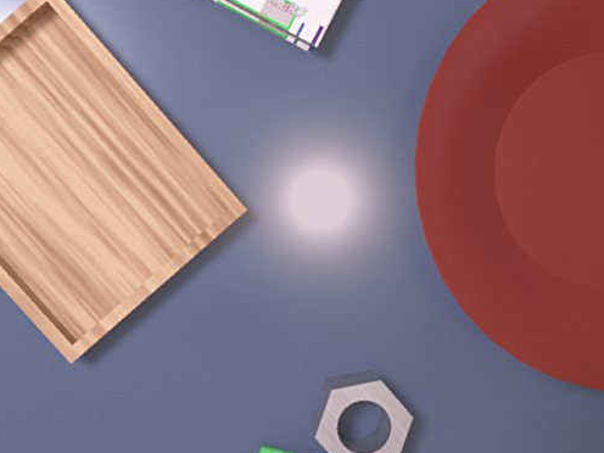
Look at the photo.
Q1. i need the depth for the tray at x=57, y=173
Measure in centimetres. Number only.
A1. 24.1

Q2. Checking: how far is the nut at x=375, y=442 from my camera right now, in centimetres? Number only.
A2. 24.9

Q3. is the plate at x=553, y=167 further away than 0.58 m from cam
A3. No

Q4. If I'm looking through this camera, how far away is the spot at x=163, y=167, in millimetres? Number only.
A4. 245

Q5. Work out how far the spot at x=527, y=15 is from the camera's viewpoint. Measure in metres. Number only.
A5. 0.245

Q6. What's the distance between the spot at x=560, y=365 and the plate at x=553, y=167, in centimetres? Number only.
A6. 7.6

